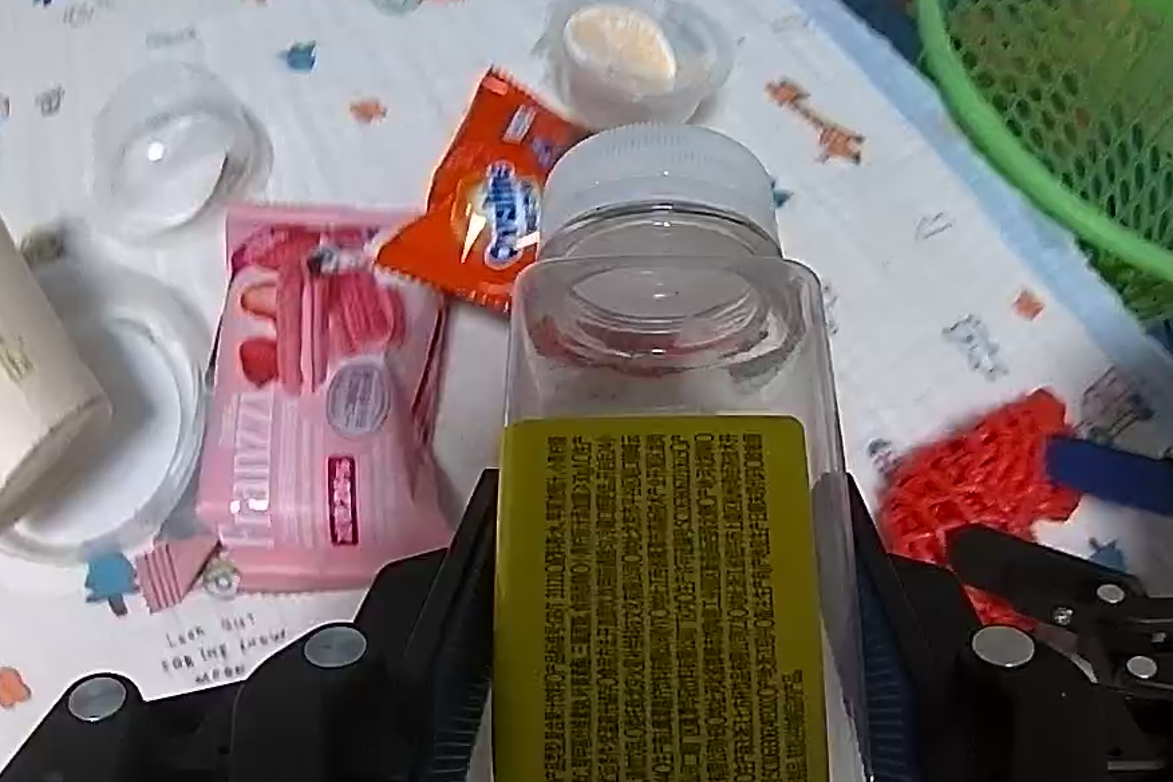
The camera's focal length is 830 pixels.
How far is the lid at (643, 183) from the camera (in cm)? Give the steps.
Physical span ≈ 3.3 cm
Endpoints: (547, 183), (772, 184)
Span in the image = √((772 - 547)² + (184 - 183)²) = 225 px
Depth = focal length × physical span / span in the image = 830 × 3.3 / 225 = 12.2 cm
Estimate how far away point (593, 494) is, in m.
0.089
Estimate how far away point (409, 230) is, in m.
0.228
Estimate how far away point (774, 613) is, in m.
0.083
